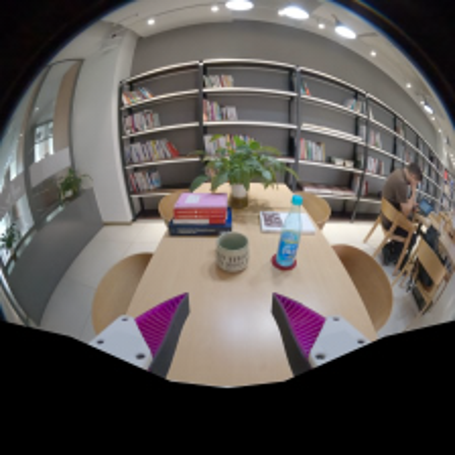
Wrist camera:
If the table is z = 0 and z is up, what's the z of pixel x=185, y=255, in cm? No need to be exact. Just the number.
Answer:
0
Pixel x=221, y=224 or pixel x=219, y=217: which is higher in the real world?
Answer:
pixel x=219, y=217
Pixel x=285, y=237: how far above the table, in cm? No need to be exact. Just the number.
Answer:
11
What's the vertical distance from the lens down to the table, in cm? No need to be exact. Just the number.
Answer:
40
